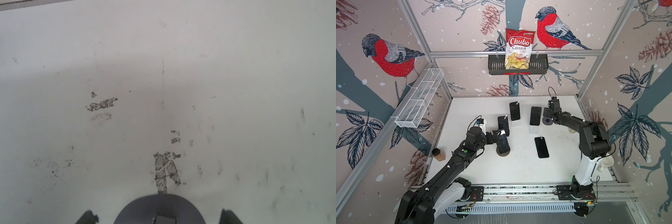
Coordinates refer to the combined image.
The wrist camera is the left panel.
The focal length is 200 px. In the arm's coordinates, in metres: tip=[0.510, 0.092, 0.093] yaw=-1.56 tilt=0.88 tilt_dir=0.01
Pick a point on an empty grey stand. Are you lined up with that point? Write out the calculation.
Empty grey stand: at (162, 209)
Spot straight below the gripper: (158, 213)
Offset right in the picture: about 0.003 m
Offset up in the picture: about 0.003 m
Picture right, in the arm's axes = (cos(yaw), sin(yaw)) = (cos(-1.56), sin(-1.56)) = (0.011, -1.000)
Picture up, in the arm's axes = (-sin(yaw), cos(yaw)) = (1.000, 0.011)
Move = offset right * picture right + offset up * picture up = 0.003 * (0.011, -1.000) + 0.003 * (1.000, 0.011) = (0.003, -0.003) m
Goal = tip + move = (0.510, 0.092) + (0.003, -0.003) = (0.513, 0.089) m
Distance to move = sqrt(0.003^2 + (-0.003)^2) = 0.004 m
Lined up (within 0.02 m)? 0.004 < 0.02, so yes
